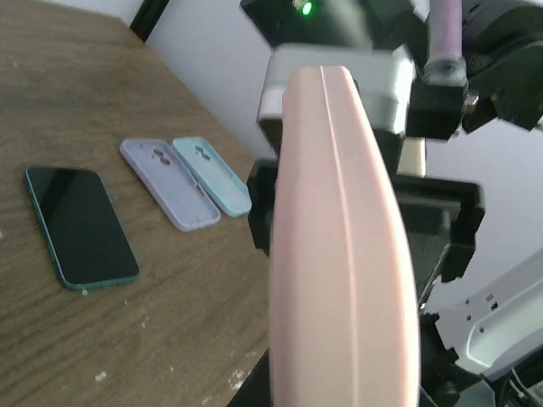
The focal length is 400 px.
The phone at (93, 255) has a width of 73mm.
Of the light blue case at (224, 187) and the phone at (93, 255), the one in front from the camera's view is the phone.
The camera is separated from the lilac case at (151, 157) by 541mm.
